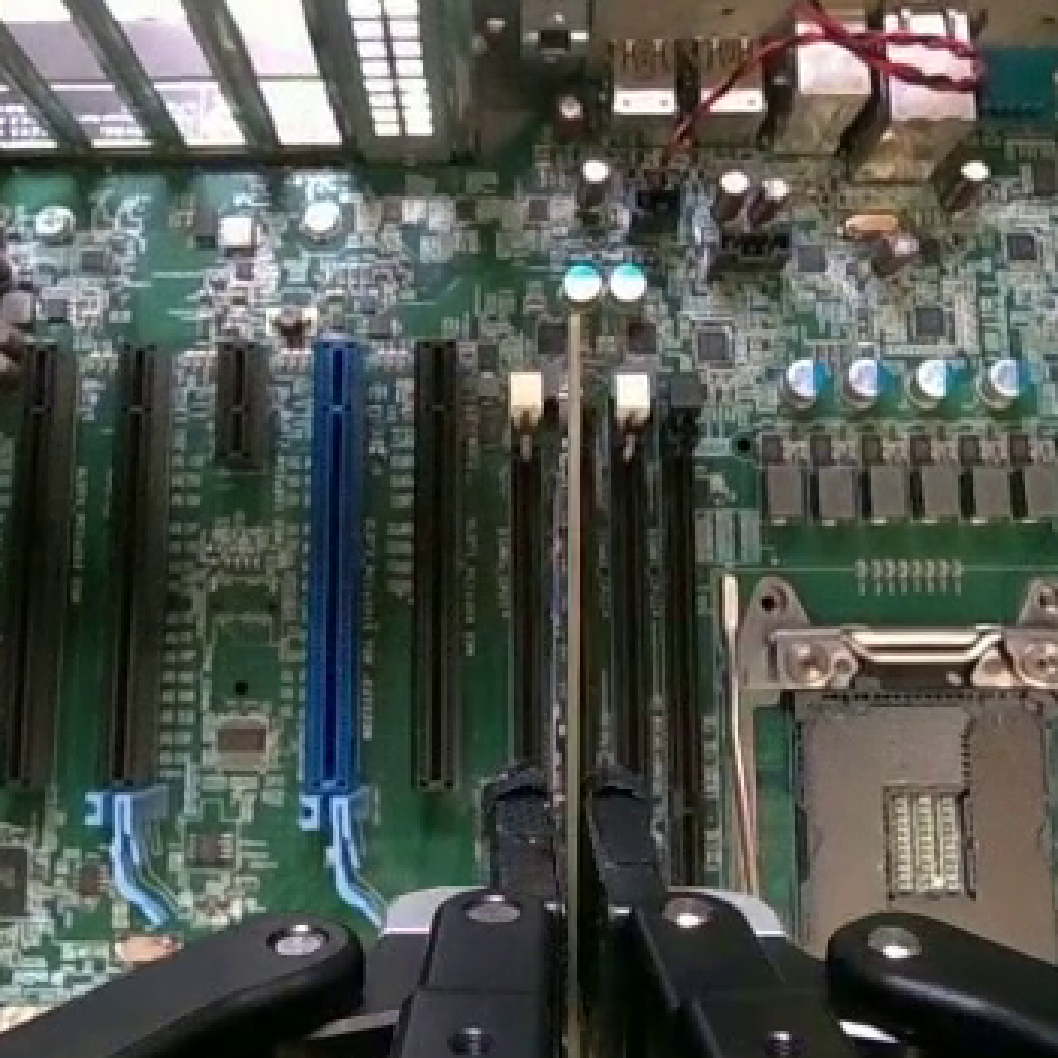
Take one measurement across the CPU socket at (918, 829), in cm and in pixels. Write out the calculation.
Real size ≈ 4.8 cm
Edges: (800, 831), (1051, 827)
Size in pixels = √((1051 − 800)² + (831 − 827)²) = 251 px
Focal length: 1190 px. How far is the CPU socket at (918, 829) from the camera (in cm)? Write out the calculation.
Distance = focal length × real size ÷ size in pixels = 1190 × 4.8 ÷ 251 = 22.8 cm
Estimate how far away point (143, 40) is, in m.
0.21
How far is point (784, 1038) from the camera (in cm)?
8.7
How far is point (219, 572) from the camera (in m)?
0.24
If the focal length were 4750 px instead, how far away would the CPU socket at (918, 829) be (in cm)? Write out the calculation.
Distance = focal length × real size ÷ size in pixels = 4750 × 4.8 ÷ 251 = 90.8 cm
